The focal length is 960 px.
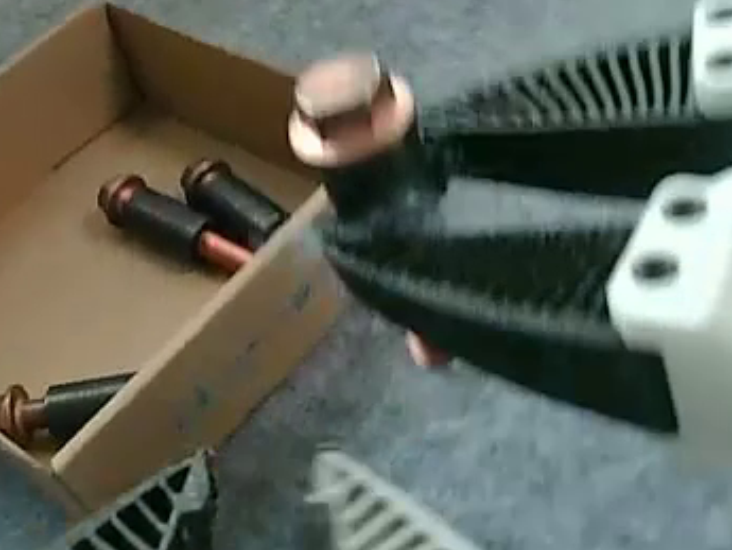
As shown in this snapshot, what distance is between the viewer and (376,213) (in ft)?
0.536

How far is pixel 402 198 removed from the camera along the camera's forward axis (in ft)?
0.534

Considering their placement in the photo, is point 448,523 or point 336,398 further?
point 336,398

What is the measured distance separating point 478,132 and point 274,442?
14.9 centimetres

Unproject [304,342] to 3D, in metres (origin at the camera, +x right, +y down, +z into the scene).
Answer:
(-0.020, 0.022, 0.304)

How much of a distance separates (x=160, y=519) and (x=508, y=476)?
0.559 ft

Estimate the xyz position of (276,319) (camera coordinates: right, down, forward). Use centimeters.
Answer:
(-2.7, 1.3, 28.4)

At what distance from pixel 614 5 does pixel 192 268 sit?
8.10 inches

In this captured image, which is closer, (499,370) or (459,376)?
(499,370)

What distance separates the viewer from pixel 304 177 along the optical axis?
362 millimetres

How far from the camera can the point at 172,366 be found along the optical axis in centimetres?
25.2

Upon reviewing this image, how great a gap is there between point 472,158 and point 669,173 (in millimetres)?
34

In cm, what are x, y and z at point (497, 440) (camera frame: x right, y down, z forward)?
(3.8, 4.8, 28.2)

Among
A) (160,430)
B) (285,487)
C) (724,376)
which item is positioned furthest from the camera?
(285,487)

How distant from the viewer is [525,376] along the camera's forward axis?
0.139 metres

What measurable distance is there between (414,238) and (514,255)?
0.020 m

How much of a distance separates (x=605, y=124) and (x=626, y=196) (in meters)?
0.014

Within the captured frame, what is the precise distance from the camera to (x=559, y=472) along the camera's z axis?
0.273 meters

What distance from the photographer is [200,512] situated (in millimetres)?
118

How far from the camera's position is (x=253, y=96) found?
34.9cm

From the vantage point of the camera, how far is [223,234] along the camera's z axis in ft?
1.105

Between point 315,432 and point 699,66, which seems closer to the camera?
point 699,66

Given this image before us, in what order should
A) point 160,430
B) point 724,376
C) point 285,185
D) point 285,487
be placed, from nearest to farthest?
point 724,376 < point 160,430 < point 285,487 < point 285,185
